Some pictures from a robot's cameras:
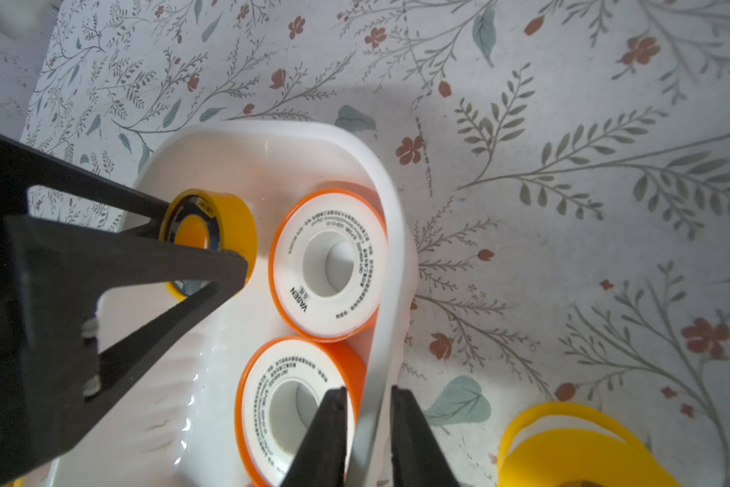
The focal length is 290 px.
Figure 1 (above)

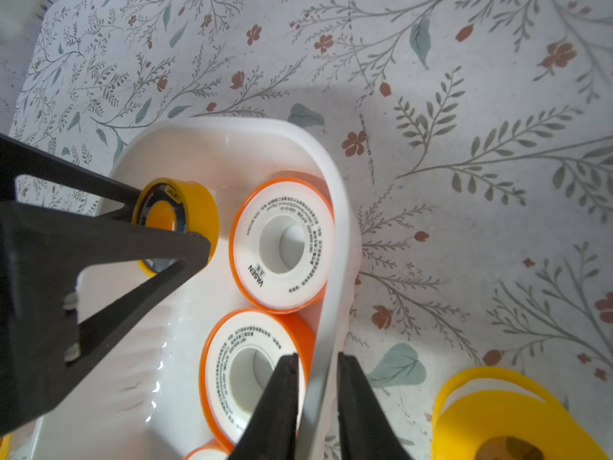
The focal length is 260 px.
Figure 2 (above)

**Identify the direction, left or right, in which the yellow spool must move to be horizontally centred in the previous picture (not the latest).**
right

